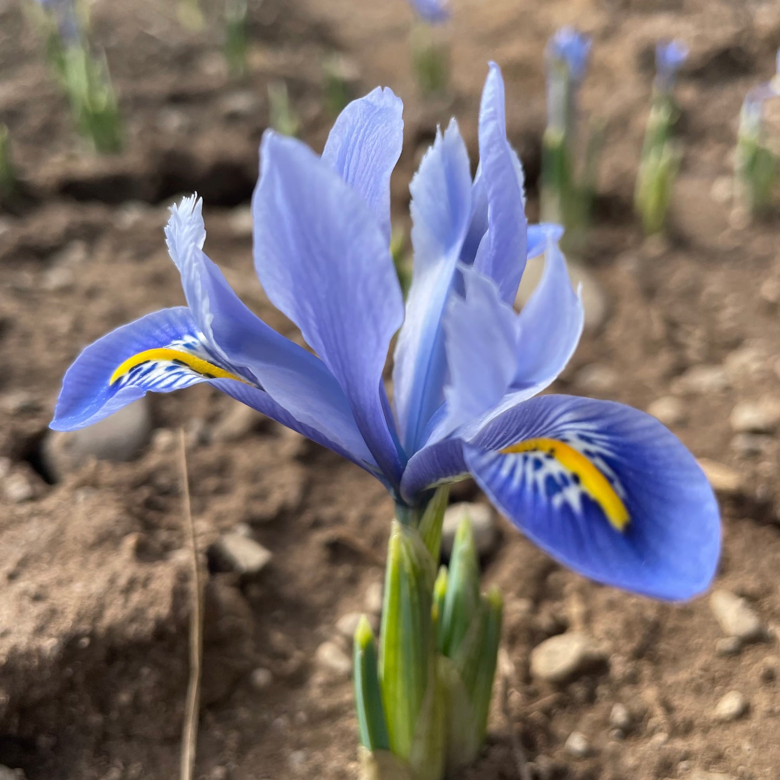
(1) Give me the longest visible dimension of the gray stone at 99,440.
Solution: About 0.019 metres.
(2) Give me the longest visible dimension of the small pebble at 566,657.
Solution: About 0.010 metres.
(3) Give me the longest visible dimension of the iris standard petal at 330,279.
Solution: About 0.036 metres.
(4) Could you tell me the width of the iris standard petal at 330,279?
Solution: About 0.012 metres.
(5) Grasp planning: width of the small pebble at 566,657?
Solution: About 0.006 metres.
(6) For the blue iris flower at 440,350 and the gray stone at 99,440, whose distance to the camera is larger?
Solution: The gray stone.
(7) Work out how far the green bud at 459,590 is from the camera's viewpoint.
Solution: About 0.135 metres.
